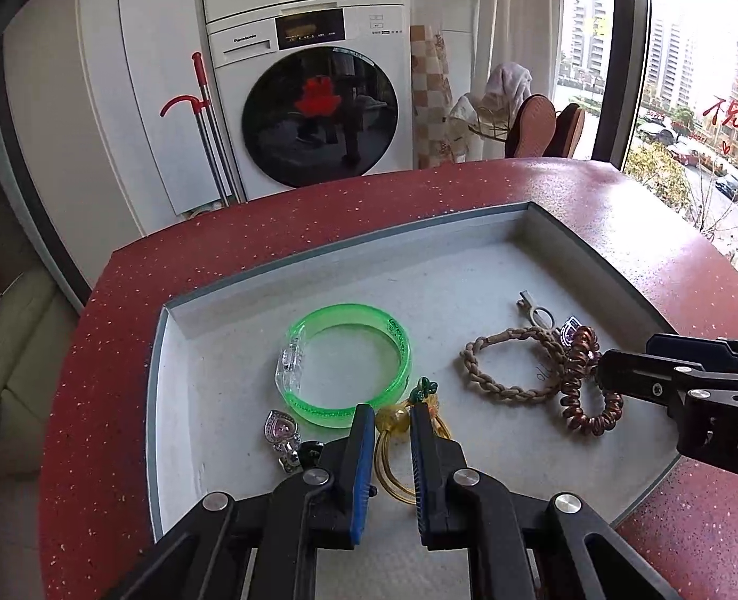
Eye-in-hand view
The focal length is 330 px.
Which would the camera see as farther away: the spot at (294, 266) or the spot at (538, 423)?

the spot at (294, 266)

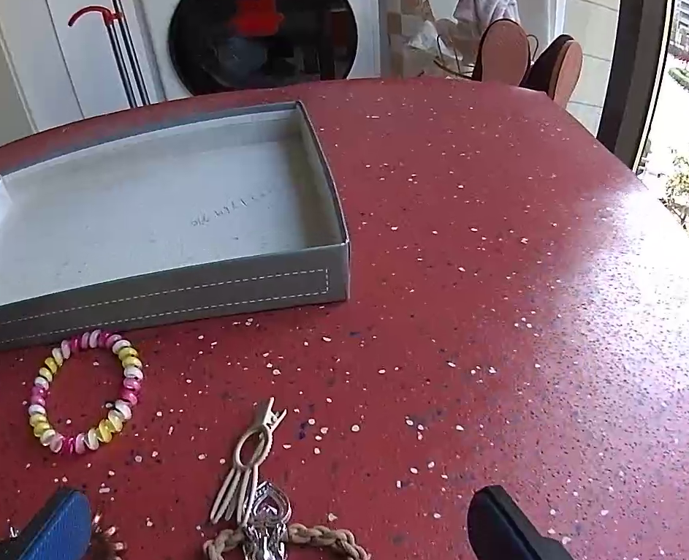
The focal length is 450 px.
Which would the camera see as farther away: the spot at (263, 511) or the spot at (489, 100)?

the spot at (489, 100)

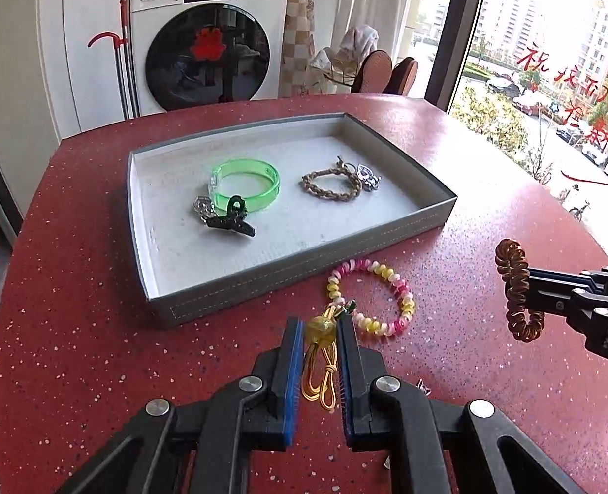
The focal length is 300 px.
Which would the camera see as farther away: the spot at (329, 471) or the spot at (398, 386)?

the spot at (329, 471)

